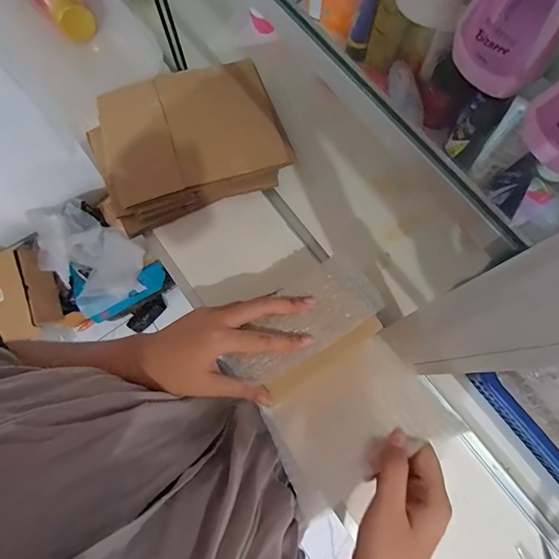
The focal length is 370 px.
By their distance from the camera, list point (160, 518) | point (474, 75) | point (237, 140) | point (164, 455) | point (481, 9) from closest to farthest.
1. point (481, 9)
2. point (474, 75)
3. point (160, 518)
4. point (164, 455)
5. point (237, 140)

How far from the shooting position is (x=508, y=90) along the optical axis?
218 mm

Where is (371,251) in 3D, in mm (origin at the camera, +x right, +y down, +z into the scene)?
(117, -35, 463)

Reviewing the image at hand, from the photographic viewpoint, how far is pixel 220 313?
1.126ft

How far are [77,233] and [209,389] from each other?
1.21 m

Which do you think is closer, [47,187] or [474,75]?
[474,75]

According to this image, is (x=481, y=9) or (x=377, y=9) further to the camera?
(x=377, y=9)

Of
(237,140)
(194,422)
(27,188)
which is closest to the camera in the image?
(194,422)

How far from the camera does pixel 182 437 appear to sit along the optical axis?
1.066 feet

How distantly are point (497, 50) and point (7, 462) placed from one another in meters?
0.32

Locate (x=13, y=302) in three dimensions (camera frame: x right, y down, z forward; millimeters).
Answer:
(-923, 81, 1304)

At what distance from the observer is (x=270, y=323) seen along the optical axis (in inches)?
13.76

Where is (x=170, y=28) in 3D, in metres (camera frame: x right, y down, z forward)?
(-0.129, -0.298, 0.435)

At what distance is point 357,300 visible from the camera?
1.135 ft

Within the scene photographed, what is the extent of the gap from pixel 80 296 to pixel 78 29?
991 millimetres

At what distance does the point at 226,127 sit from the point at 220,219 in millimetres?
130

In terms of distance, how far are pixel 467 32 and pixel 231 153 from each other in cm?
28.7

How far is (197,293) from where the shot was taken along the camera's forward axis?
17.45 inches

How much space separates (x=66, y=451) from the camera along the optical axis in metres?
0.21

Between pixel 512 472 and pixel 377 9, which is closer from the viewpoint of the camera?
pixel 512 472

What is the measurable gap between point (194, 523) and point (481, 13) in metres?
0.35

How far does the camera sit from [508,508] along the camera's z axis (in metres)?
0.38

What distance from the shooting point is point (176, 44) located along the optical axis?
453 millimetres
